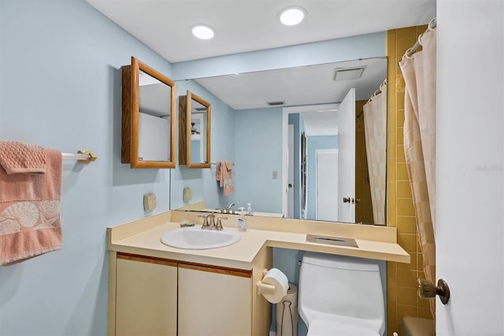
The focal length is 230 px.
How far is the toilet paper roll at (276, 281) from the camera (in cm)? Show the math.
Endpoints: (275, 268), (275, 303)
Physical size ≈ 19.1 cm
Size in the image = 303 - 268 = 35 px
Depth = focal length * physical size / size in the image = 230 * 19.1 / 35 = 125.5 cm
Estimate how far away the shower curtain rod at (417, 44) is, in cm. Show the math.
Endpoints: (436, 19), (408, 56)
Physical size ≈ 23.0 cm
Size in the image = sqrt((436 - 408)^2 + (56 - 19)^2) = 46 px
Depth = focal length * physical size / size in the image = 230 * 23.0 / 46 = 115.0 cm
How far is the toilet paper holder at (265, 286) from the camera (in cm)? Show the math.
Endpoints: (265, 268), (265, 293)
Physical size ≈ 13.2 cm
Size in the image = 293 - 268 = 25 px
Depth = focal length * physical size / size in the image = 230 * 13.2 / 25 = 121.4 cm
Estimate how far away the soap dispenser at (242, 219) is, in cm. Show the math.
Endpoints: (241, 207), (242, 231)
Physical size ≈ 18.0 cm
Size in the image = sqrt((242 - 241)^2 + (231 - 207)^2) = 24 px
Depth = focal length * physical size / size in the image = 230 * 18.0 / 24 = 172.5 cm
